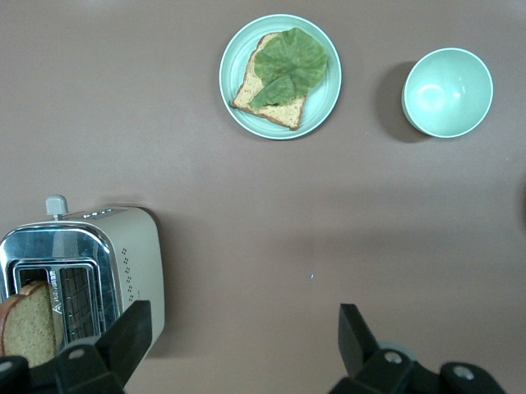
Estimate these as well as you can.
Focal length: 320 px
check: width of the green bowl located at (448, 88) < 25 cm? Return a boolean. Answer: True
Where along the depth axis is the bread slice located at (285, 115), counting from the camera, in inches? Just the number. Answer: 20.5
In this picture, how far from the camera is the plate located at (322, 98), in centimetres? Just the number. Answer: 52.9
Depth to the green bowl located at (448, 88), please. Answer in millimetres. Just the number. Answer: 521
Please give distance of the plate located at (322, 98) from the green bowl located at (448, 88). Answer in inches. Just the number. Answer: 8.2
